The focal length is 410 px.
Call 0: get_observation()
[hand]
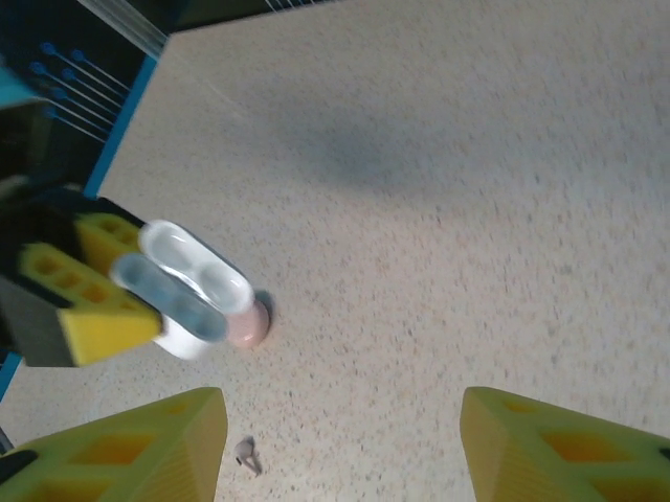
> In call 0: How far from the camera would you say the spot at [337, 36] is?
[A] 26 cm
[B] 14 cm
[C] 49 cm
C
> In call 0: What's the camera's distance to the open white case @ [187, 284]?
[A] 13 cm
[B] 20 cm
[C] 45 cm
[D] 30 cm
B
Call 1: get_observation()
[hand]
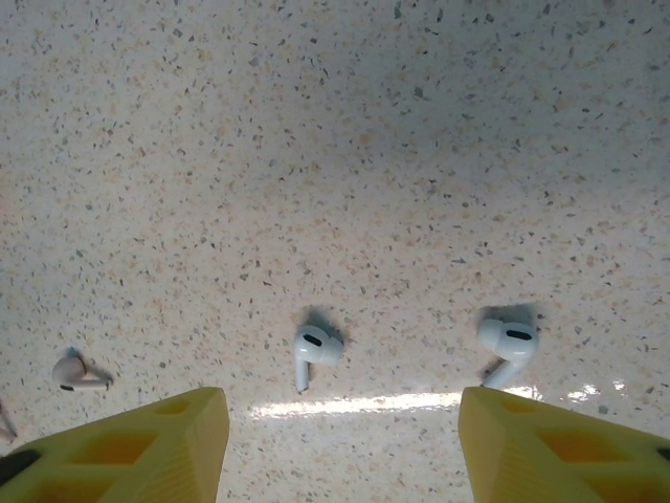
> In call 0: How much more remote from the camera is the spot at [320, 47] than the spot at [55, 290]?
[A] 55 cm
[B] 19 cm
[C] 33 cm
C
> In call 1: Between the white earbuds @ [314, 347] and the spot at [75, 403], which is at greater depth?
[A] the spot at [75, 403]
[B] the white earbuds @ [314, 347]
A
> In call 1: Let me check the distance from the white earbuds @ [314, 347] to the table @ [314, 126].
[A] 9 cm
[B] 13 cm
A
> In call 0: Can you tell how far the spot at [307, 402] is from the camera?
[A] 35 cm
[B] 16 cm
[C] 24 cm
A
